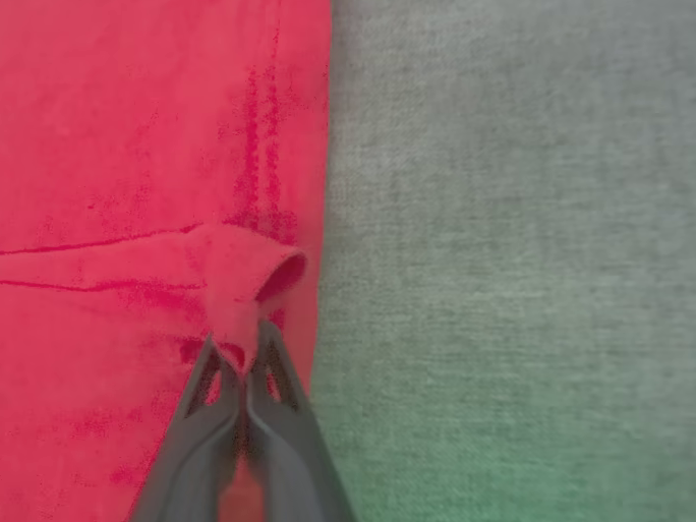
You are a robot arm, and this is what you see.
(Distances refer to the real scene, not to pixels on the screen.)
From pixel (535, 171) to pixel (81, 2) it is 6 inches.
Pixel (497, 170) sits 5 inches from the camera.
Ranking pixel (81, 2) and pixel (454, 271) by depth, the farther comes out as pixel (81, 2).
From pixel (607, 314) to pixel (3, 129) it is 7 inches.
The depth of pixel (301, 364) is 5 inches.
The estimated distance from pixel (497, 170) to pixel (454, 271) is 1 inch.
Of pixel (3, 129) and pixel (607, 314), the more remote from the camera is pixel (3, 129).
